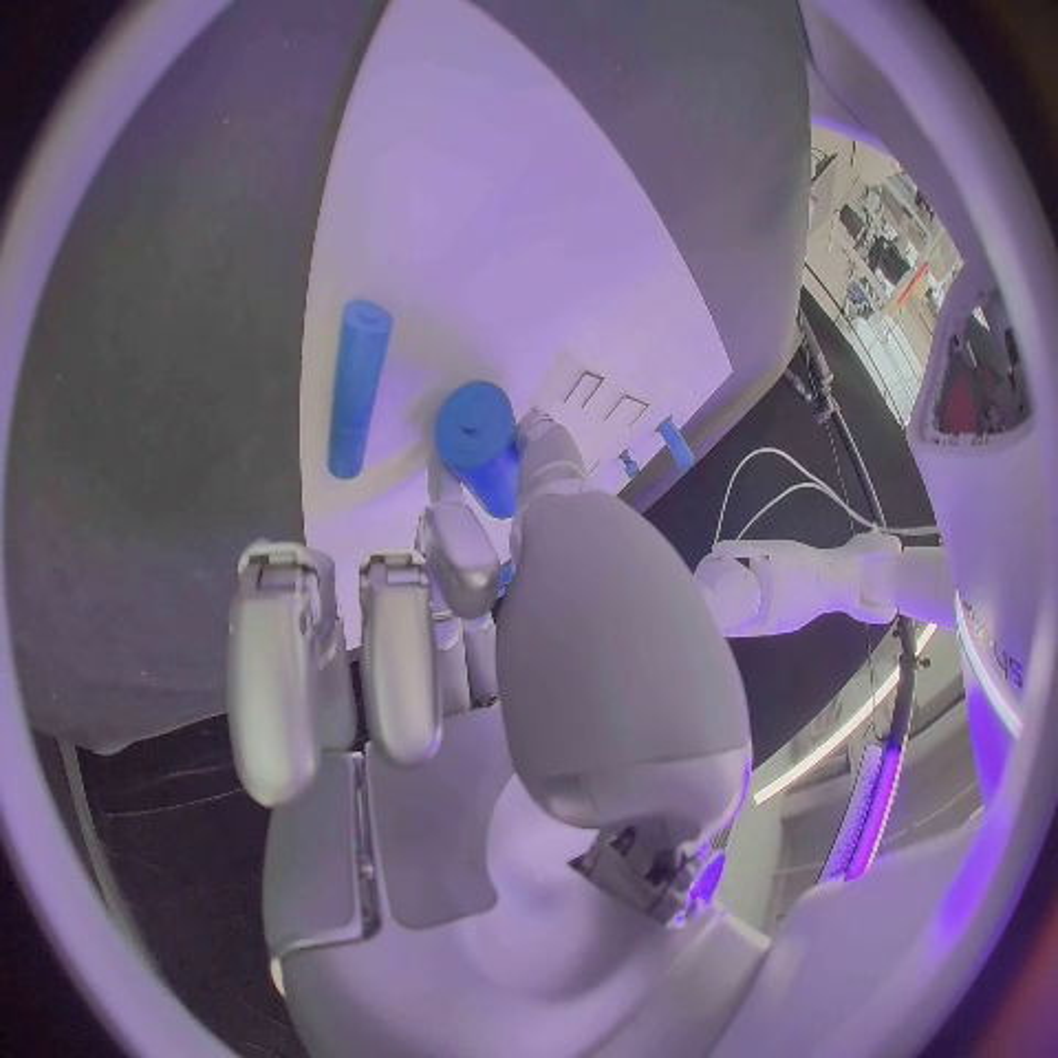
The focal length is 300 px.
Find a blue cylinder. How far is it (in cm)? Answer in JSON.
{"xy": [364, 325], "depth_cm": 6.4}
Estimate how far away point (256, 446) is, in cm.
8.1
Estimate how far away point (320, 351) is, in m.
0.072
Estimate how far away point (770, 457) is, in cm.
56.0
